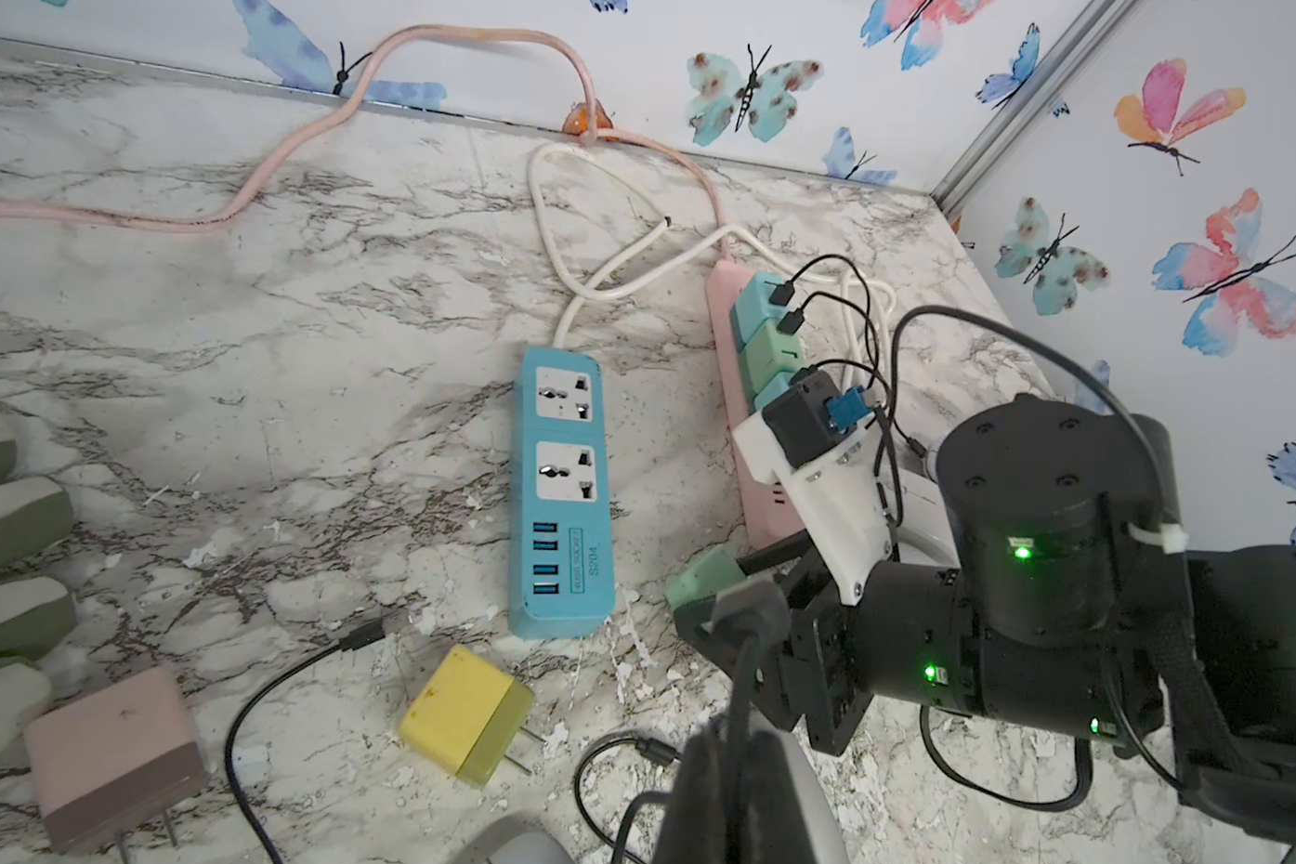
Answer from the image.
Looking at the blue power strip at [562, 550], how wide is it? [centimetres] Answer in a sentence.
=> A gripper closing on the blue power strip at [562, 550] needs an opening of about 5.2 centimeters.
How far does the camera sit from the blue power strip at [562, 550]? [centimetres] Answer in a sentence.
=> The depth at the blue power strip at [562, 550] is 33.1 centimeters.
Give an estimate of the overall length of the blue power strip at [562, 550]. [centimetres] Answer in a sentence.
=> The length of the blue power strip at [562, 550] is about 16.0 centimeters.
